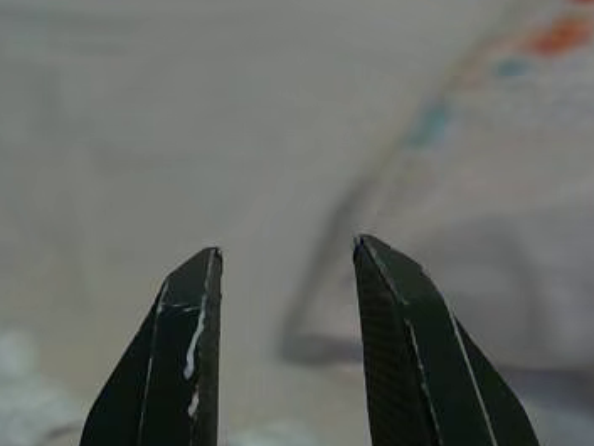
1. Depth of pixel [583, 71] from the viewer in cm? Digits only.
35.2
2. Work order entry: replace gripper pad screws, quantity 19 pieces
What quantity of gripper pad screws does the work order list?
19 pieces
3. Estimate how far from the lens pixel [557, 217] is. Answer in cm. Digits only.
31.1
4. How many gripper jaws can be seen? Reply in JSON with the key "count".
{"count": 2}
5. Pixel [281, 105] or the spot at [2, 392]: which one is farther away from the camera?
pixel [281, 105]
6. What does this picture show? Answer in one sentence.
Two dark, pointed gripper fingers reach up from the bottom of the frame over a blurry pale grey background, with orange and teal patches at the upper right.
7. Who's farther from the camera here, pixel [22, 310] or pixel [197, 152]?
pixel [197, 152]
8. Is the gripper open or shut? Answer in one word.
Open
